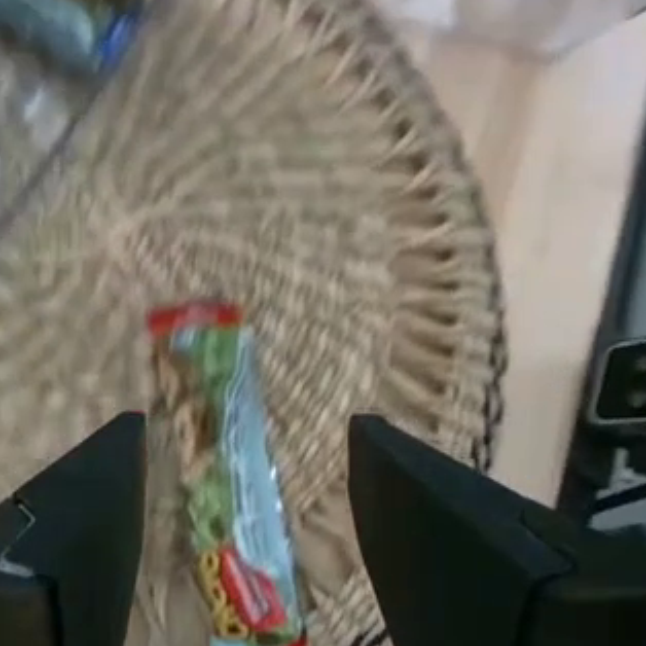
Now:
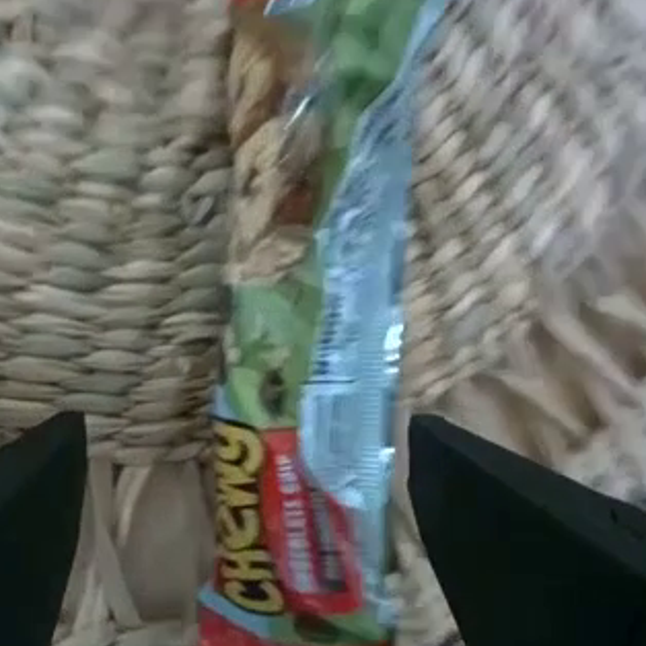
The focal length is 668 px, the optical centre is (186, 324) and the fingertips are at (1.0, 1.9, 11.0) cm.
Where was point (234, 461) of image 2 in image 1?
[207, 567]
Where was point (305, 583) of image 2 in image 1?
[256, 616]
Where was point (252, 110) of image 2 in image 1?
[174, 399]
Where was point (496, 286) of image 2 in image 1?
[326, 437]
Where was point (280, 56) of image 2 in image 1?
[182, 367]
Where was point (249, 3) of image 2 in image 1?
[161, 341]
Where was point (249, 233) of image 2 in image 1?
[187, 459]
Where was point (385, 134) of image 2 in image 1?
[240, 389]
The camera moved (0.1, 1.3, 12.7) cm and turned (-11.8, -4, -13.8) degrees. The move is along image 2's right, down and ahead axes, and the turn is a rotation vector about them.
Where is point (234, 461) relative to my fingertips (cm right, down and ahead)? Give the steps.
In image 1: (207, 567)
Lens distortion: small
With the camera's turn undone = (207, 567) rotated by (11.8, 4, 13.8) degrees = (211, 425)
Shift in y = 425 - 461 = -36 px
Pixels from centre = 425 - 324 = 101 px
Depth = (focal length × move down - pixels from centre × move ahead) / shift = (668 × 1.3 - 101 × 12.7) / (-36) = (868.4 - 1282.7) / (-36) = -414.3 / (-36) = 11.5 cm
Right of the camera = (x - centre x) × depth / focal length = (234 - 186) × 11.5 / 668 = 0.8 cm
Down from the camera = (y - centre y) × depth / focal length = (461 - 324) × 11.5 / 668 = 2.4 cm
From the fingertips = (right, down, depth) - fingertips = (0.8, 2.4, 11.5) - (1.0, 1.9, 11.0) = (-0.2, 0.5, 0.5) cm
If I closed now, would that point be between the fingertips? yes
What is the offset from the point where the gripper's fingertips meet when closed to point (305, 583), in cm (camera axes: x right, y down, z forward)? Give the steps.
In image 1: (256, 616)
Lens distortion: small
With the camera's turn undone = (256, 616) rotated by (11.8, 4, 13.8) degrees = (245, 479)
Shift in y = 479 - 583 = -104 px
Pixels from centre = 479 - 324 = 155 px
Depth = (focal length × move down - pixels from centre × move ahead) / shift = (668 × 1.3 - 155 × 12.7) / (-104) = (868.4 - 1968.5) / (-104) = -1100.1 / (-104) = 10.6 cm
Right of the camera = (x - centre x) × depth / focal length = (305 - 186) × 10.6 / 668 = 1.9 cm
Down from the camera = (y - centre y) × depth / focal length = (583 - 324) × 10.6 / 668 = 4.1 cm
From the fingertips = (right, down, depth) - fingertips = (1.9, 4.1, 10.6) - (1.0, 1.9, 11.0) = (0.9, 2.2, -0.4) cm
If I closed now, would that point be between the fingertips? no
